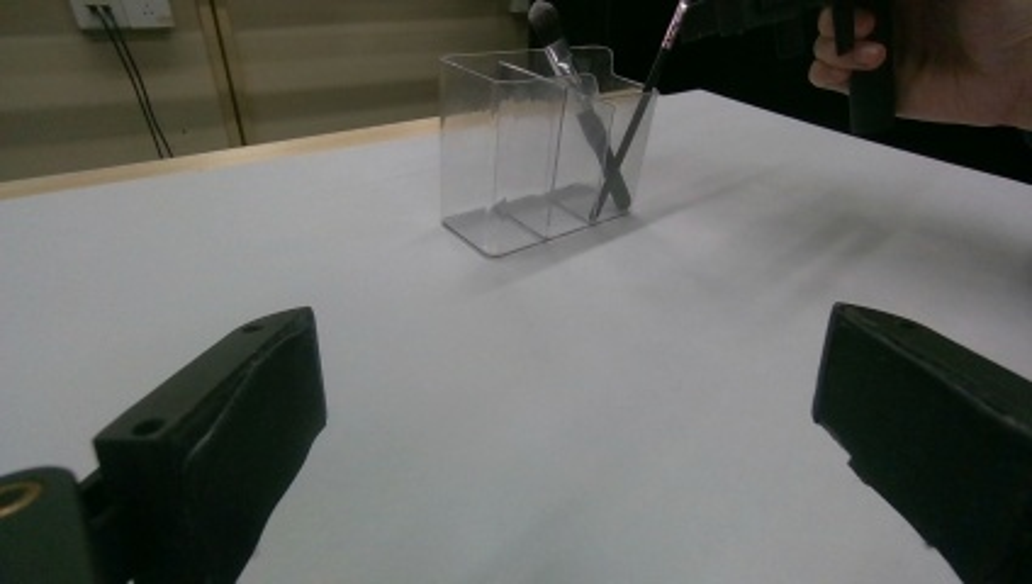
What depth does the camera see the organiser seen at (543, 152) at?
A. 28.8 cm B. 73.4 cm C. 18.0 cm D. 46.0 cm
A. 28.8 cm
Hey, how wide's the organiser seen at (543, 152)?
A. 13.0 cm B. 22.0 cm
A. 13.0 cm
